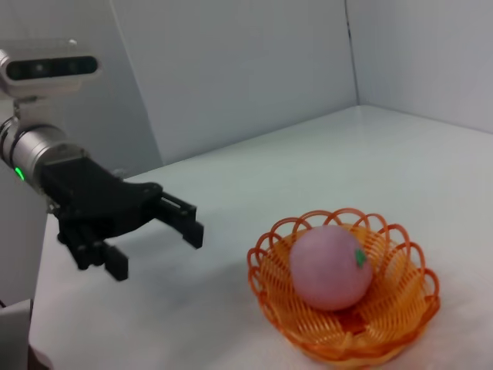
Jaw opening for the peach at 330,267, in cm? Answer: About 6 centimetres across.
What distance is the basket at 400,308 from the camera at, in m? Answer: 0.33 metres or so.
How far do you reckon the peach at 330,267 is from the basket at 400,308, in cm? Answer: Close to 6 centimetres.
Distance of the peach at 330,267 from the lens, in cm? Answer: The peach at 330,267 sits about 33 centimetres away.
